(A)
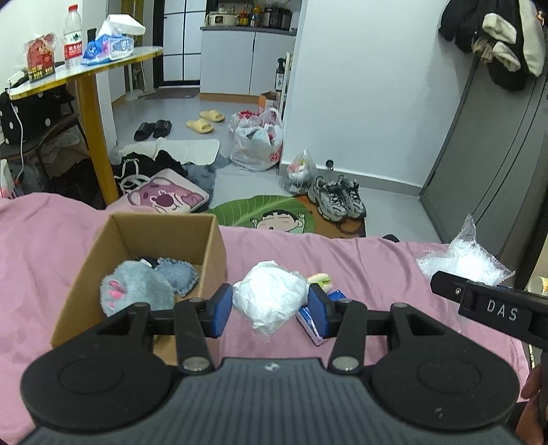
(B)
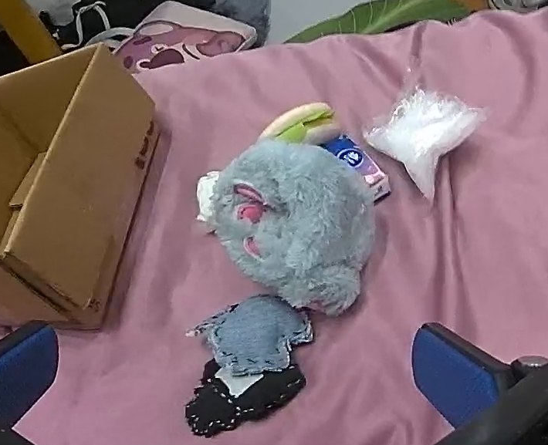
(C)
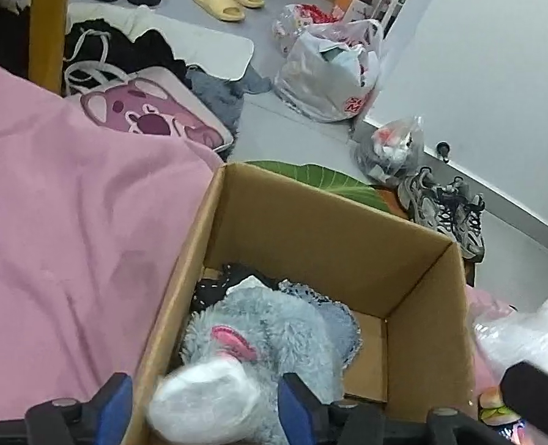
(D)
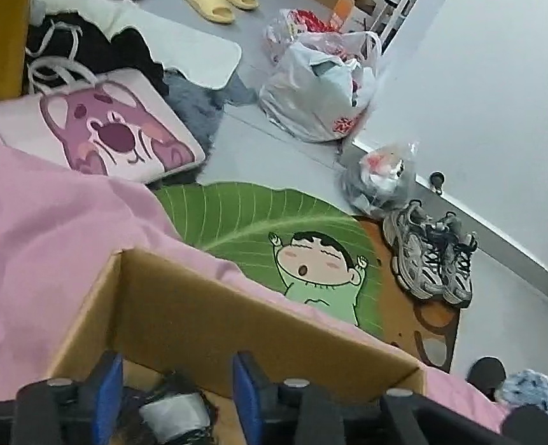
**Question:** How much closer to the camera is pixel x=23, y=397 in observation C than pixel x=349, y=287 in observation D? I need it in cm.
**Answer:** 80.8 centimetres

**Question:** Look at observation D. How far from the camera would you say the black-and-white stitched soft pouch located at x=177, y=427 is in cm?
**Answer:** 21.0 centimetres

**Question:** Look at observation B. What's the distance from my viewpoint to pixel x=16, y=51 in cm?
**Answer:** 130.1 centimetres

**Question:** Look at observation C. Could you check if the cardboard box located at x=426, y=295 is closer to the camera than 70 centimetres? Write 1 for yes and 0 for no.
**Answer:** 1

